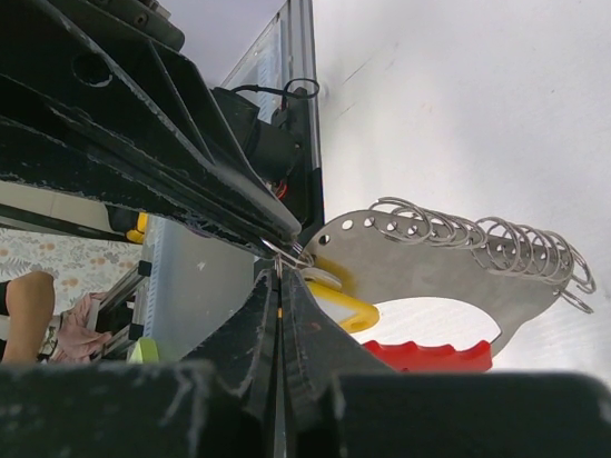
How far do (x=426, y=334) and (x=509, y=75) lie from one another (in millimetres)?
201

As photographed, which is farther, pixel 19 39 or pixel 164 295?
pixel 164 295

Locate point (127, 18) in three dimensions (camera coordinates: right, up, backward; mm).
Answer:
(-60, 71, -158)

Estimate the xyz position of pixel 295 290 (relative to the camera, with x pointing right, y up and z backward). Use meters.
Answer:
(-0.003, -0.015, -0.119)

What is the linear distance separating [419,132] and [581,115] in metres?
0.138

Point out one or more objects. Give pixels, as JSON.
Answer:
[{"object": "red band", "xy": [429, 355]}]

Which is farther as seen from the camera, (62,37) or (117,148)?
(117,148)

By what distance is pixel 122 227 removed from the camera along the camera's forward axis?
104.53 inches

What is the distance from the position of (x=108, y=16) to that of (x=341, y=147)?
37.7 centimetres

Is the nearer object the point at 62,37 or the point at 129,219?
the point at 62,37

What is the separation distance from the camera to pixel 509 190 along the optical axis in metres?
0.332

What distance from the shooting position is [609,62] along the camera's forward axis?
0.985 ft

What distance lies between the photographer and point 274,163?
56.4 centimetres

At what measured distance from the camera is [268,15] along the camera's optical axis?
77.4 centimetres

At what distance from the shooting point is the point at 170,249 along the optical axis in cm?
84.8

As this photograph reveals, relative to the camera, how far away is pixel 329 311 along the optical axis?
7.36 inches

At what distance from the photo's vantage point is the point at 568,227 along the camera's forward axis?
293 mm

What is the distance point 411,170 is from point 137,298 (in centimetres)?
69.0
